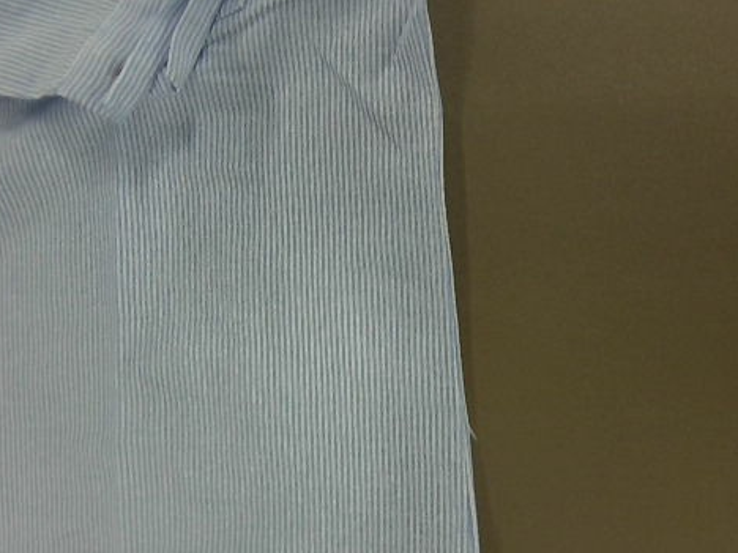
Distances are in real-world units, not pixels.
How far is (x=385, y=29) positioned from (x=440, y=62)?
2.7 cm

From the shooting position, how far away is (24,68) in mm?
343

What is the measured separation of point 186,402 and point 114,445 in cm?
3.8

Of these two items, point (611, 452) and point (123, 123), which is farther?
point (123, 123)

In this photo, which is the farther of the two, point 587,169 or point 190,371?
point 190,371

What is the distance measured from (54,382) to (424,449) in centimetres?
16.9

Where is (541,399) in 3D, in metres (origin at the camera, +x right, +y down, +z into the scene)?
(0.069, 0.049, 0.288)

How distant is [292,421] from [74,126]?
16.4 centimetres

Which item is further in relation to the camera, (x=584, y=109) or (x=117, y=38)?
(x=117, y=38)

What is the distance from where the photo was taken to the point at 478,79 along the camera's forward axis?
296 mm

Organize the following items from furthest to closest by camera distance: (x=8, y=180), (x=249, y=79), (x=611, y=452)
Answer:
1. (x=8, y=180)
2. (x=249, y=79)
3. (x=611, y=452)

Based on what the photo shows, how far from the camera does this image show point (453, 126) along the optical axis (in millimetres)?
298

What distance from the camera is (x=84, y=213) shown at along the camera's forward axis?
334 mm

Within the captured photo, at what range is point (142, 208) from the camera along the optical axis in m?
0.326

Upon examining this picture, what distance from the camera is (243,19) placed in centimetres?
31.6

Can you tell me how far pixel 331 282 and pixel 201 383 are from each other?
72 mm

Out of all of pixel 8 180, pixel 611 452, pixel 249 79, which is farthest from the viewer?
pixel 8 180

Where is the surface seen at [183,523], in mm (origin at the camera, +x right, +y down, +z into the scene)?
(-78, 105, 316)

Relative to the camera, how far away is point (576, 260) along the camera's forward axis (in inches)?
11.23

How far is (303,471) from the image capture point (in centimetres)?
30.3

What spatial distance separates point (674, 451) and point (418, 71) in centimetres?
18.2

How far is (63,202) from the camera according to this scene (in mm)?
338

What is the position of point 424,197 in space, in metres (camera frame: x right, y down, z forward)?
(0.023, -0.032, 0.297)
